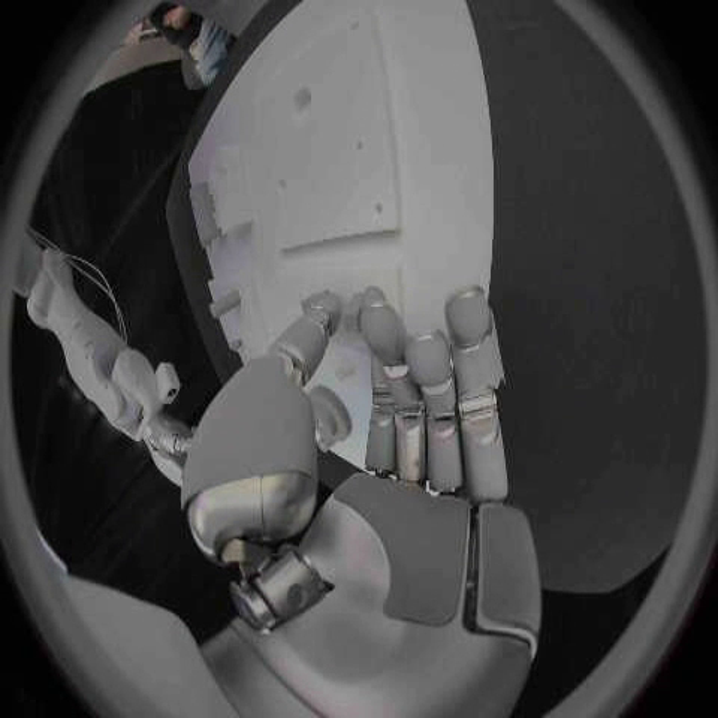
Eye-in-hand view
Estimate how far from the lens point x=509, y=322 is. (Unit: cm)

Maybe 10.1 centimetres.

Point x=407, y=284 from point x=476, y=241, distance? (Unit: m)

About 0.047 metres, straight-line.

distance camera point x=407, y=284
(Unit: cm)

12.4 centimetres, roughly.

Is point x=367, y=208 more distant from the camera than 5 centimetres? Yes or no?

yes

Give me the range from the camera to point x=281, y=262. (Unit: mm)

Estimated at 173 millimetres.

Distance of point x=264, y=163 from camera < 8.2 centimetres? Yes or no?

no

